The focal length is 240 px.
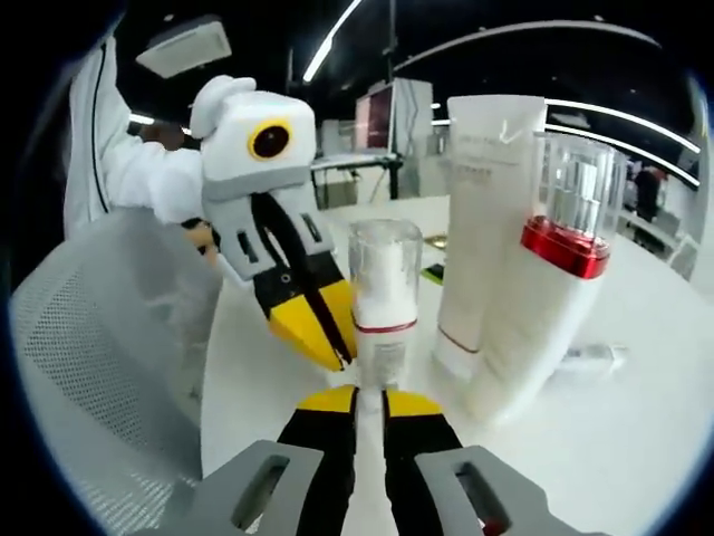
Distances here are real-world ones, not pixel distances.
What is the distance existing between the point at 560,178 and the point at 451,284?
95 millimetres

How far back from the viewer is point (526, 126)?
0.074 m

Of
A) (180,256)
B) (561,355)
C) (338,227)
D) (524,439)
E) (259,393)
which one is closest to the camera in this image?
(561,355)

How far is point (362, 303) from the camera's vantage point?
3.74 inches

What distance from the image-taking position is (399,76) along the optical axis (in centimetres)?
316.9

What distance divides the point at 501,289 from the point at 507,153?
68 mm

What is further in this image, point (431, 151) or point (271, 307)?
point (431, 151)

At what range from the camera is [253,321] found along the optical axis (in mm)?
229

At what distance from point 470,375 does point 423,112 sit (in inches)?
187.09

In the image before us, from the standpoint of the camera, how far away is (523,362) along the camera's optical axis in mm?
89

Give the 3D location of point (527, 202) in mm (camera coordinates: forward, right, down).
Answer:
(88, 72, -35)

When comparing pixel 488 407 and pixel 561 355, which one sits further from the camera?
pixel 488 407

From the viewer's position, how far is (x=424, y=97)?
3.474m

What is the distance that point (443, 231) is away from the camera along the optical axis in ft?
1.425

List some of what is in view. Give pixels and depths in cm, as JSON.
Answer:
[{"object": "tube", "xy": [485, 212], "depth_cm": 10.8}, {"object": "small bottle", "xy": [383, 296], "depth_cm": 9.0}]

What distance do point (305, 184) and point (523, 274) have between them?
0.153 meters

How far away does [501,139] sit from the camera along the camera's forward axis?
0.087 metres

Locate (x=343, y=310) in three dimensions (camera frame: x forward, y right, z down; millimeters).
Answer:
(139, -17, 19)
